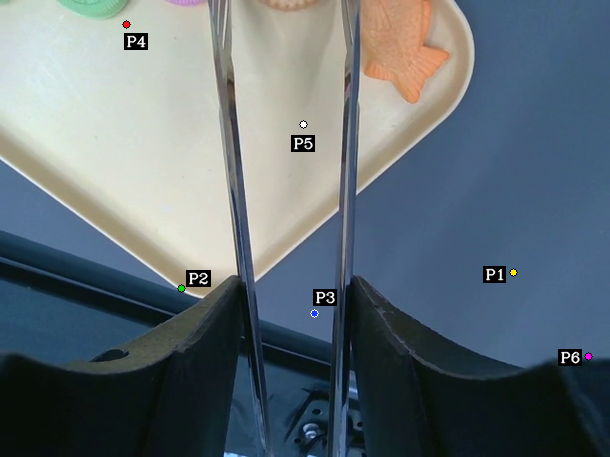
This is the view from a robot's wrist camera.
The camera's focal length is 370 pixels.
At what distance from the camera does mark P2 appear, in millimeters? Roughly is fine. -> 244 millimetres
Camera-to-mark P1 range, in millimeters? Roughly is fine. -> 255 millimetres
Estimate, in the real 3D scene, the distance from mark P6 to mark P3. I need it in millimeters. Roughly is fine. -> 222 millimetres
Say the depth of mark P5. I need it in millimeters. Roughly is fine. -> 206 millimetres
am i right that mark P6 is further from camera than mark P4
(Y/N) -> Y
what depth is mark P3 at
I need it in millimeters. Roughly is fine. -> 273 millimetres
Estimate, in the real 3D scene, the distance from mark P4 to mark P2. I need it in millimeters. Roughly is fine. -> 153 millimetres
